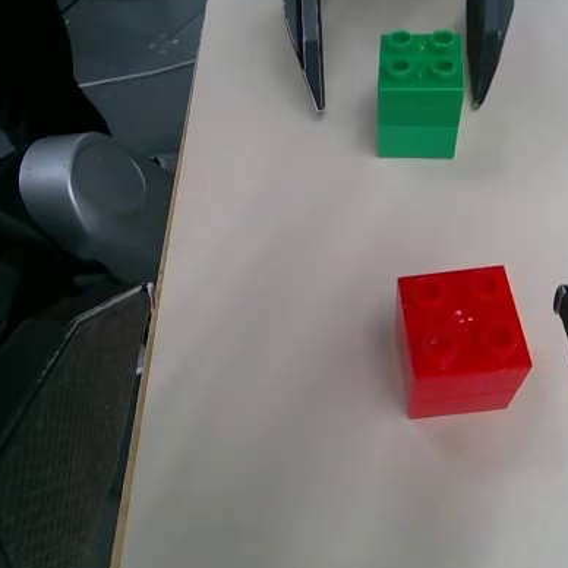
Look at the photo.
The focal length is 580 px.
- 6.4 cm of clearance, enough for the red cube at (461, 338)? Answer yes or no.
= yes
